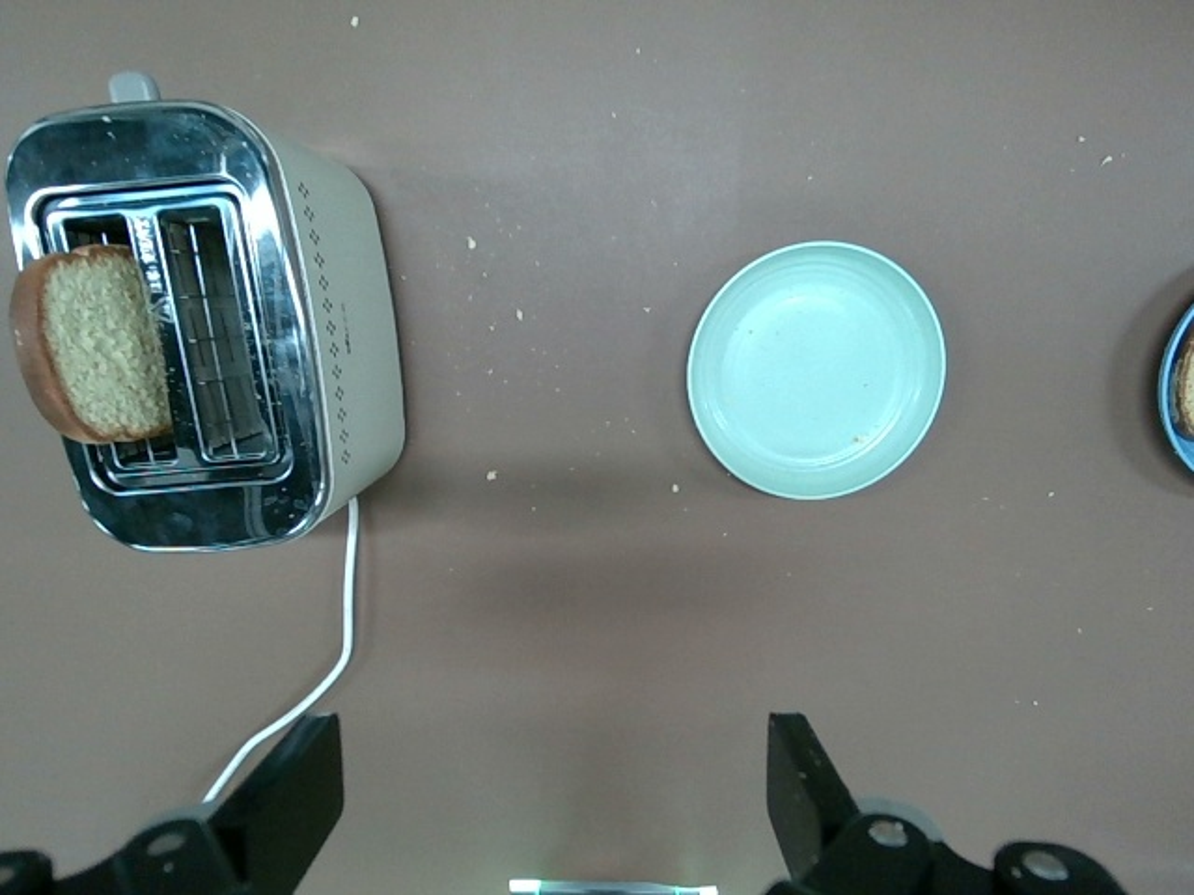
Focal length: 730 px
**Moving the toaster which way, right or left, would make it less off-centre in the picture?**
right

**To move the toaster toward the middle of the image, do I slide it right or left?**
right

